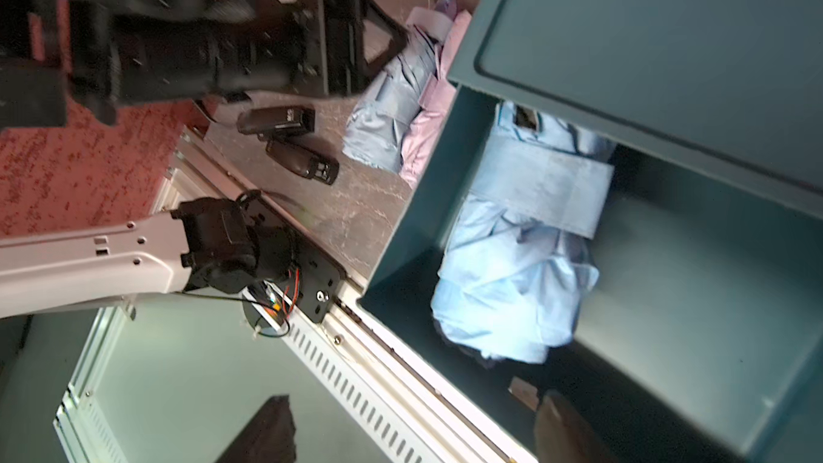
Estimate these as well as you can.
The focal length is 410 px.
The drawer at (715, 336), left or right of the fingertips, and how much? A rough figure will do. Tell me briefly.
14 cm right or so.
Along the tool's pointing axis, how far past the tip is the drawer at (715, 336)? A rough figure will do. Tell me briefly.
Roughly 8 cm ahead of the tips.
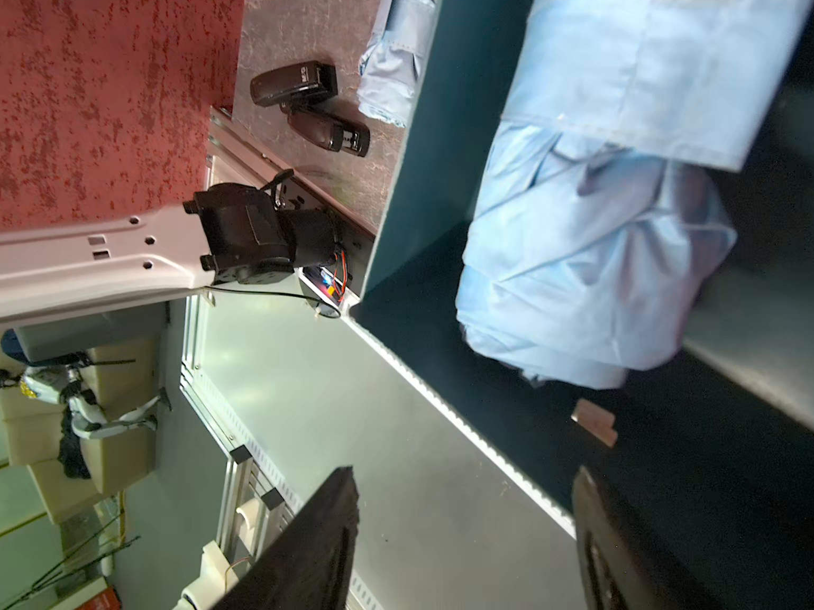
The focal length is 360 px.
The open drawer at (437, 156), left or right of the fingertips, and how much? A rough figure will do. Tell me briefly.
1 cm left or so.
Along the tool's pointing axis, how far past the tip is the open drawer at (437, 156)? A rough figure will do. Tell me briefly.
Roughly 7 cm ahead of the tips.
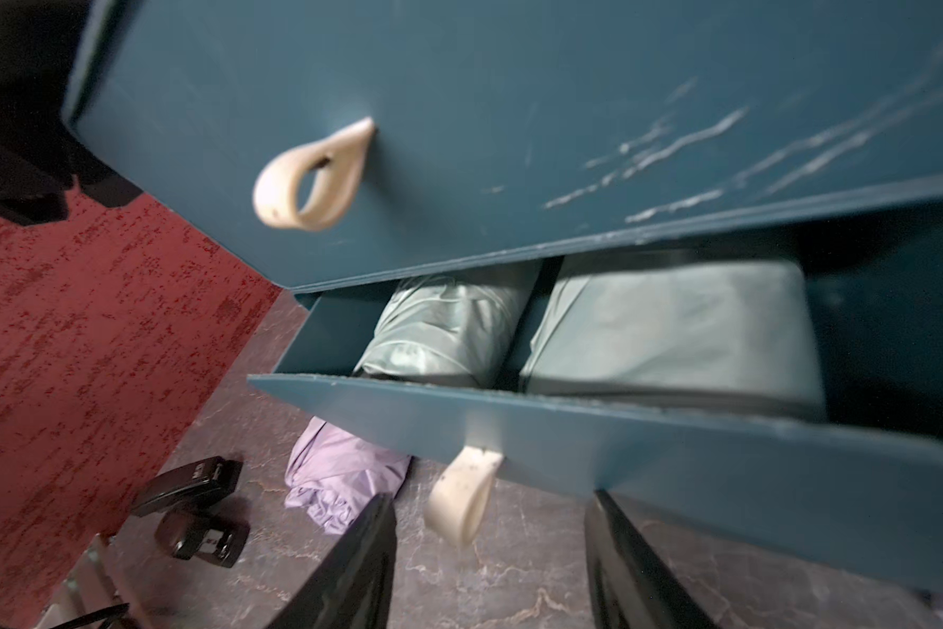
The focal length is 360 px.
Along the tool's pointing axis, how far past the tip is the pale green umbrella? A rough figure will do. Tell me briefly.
Roughly 5 cm ahead of the tips.
